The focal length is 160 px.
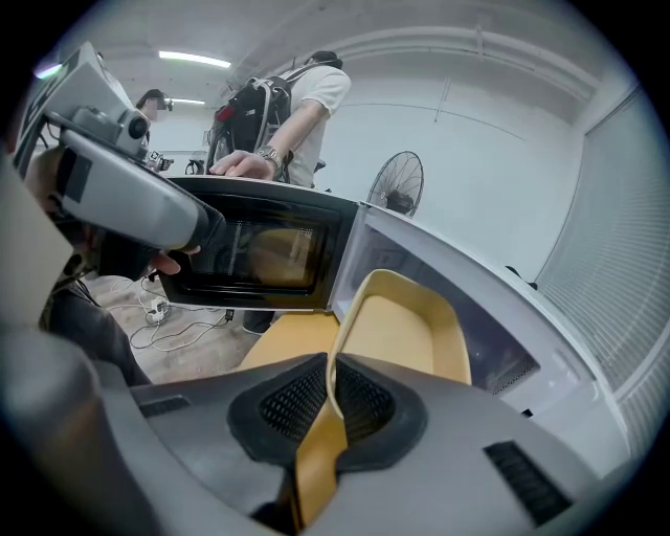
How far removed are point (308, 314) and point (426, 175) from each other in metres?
1.553

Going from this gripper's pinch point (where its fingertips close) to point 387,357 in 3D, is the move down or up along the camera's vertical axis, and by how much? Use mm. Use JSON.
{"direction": "down", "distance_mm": 33}

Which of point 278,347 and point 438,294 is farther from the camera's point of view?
point 278,347

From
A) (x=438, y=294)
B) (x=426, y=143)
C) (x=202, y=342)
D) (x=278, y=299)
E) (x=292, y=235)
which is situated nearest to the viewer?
(x=438, y=294)

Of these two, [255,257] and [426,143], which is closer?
[255,257]

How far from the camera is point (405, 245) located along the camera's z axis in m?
0.186

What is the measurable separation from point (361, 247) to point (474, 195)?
149.3cm

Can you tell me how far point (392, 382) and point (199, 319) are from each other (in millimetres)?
1273

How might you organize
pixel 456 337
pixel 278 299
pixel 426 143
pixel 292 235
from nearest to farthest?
pixel 456 337, pixel 292 235, pixel 278 299, pixel 426 143

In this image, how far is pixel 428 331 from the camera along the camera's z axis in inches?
6.49

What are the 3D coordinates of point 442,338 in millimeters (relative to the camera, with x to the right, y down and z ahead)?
(119, 75, 148)

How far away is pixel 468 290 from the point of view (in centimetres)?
12.3

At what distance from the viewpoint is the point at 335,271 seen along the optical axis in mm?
300

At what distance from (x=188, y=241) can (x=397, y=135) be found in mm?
2033

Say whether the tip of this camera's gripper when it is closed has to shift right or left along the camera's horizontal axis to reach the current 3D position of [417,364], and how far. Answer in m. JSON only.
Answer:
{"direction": "right", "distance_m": 0.093}

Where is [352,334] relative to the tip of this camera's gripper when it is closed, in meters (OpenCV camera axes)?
(0.024, 0.009, 0.041)

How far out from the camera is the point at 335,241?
26.5cm

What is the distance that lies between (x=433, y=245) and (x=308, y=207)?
0.570 ft

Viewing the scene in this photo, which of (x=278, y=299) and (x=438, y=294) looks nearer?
(x=438, y=294)

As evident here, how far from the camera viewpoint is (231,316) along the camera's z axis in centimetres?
93.7

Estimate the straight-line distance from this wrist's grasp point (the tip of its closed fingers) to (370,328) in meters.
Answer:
0.066

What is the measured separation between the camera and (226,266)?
0.244 meters

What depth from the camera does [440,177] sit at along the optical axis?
1.179 metres

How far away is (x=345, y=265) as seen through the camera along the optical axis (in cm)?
29.2

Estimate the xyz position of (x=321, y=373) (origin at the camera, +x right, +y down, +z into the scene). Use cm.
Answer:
(-0.9, 7.0, 9.7)

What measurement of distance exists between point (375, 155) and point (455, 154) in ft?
2.773

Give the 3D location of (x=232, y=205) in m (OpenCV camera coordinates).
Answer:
(-0.143, -0.092, 0.190)
